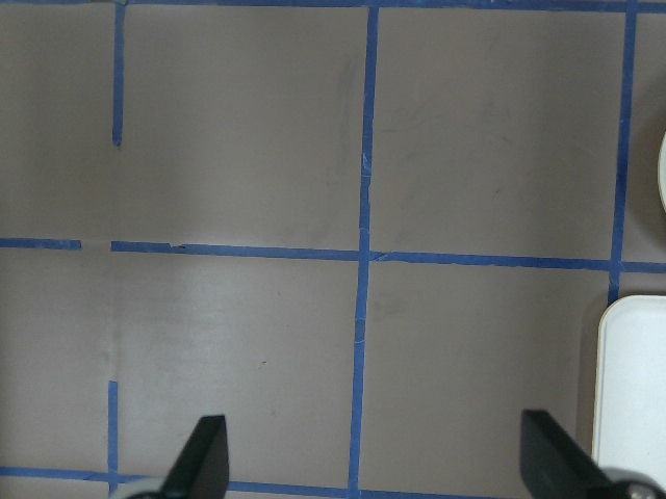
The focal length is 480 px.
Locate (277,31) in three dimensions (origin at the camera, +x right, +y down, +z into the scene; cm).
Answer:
(-5.5, -20.6, 45.7)

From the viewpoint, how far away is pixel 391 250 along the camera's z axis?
1.529 feet

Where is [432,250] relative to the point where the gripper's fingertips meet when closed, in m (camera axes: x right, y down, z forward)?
(0.081, -0.057, 0.304)

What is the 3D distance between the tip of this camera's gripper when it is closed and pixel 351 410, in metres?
0.334

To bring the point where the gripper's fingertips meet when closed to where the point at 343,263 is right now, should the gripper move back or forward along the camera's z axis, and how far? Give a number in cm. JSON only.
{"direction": "forward", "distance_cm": 30.9}

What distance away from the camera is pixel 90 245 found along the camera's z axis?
1.572ft

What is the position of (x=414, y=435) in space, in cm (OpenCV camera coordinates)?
(7.8, 18.3, 47.7)

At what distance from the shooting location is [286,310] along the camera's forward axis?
47.5cm

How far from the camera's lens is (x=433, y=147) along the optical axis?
0.458 m

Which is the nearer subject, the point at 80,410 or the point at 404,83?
the point at 404,83

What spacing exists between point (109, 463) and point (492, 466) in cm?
38.6

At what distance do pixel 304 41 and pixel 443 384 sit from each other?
0.355 meters

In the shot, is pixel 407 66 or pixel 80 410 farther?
pixel 80 410

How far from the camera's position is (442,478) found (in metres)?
0.478

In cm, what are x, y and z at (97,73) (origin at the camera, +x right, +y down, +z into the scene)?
(-23.1, -17.1, 46.8)

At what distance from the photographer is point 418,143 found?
458 millimetres

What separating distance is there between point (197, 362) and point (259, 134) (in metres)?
0.233

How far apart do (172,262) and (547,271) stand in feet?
1.191

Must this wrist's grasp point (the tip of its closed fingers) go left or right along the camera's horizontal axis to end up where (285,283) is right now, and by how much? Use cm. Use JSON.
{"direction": "left", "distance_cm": 6.0}

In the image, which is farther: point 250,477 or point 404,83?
point 250,477

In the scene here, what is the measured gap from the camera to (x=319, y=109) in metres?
0.460

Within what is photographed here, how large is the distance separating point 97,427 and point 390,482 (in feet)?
0.991

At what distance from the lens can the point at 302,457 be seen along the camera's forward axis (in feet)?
1.587

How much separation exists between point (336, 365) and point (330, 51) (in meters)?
0.302

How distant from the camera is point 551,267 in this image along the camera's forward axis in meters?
0.460
